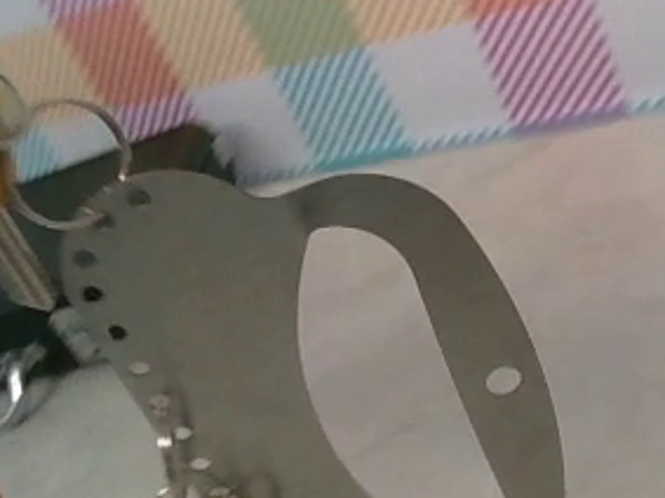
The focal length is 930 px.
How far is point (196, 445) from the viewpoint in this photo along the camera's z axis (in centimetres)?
20.3

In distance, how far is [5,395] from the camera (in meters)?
0.654

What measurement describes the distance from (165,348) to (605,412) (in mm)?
271

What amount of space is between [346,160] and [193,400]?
1.875ft

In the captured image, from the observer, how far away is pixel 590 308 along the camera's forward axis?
1.519ft

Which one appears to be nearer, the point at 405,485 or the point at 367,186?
the point at 367,186

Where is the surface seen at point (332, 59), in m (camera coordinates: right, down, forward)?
(0.001, -0.145, 0.701)

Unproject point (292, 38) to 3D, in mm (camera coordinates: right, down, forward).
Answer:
(-30, -161, 703)

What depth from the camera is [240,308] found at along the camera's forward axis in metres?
0.188

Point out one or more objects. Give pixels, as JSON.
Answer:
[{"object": "grey keyring", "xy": [193, 301]}]

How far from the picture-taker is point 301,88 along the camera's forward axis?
0.729m

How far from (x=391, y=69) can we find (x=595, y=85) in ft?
0.504

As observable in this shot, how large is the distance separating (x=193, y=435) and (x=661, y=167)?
1.336ft

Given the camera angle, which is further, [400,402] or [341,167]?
[341,167]

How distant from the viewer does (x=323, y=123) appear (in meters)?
0.743

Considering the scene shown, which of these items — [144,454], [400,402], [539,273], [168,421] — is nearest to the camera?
[168,421]

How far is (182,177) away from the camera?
0.570 ft

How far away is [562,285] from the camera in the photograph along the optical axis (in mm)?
488
